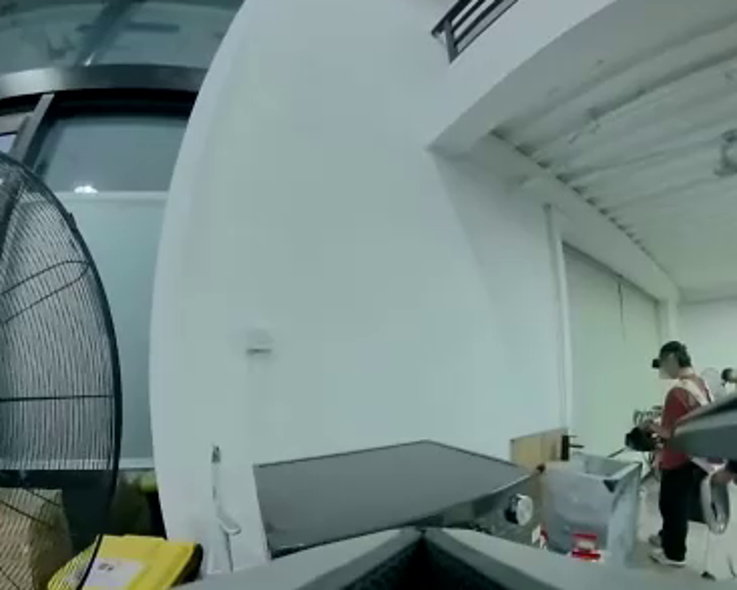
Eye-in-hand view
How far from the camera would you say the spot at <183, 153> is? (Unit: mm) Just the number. 1155
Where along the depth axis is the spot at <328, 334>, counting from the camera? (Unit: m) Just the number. 1.212
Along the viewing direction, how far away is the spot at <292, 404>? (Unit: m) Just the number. 1.082
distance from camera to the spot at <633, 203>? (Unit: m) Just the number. 2.211
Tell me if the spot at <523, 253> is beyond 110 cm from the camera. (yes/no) Yes.
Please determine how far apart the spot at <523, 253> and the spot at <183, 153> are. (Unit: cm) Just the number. 190.4
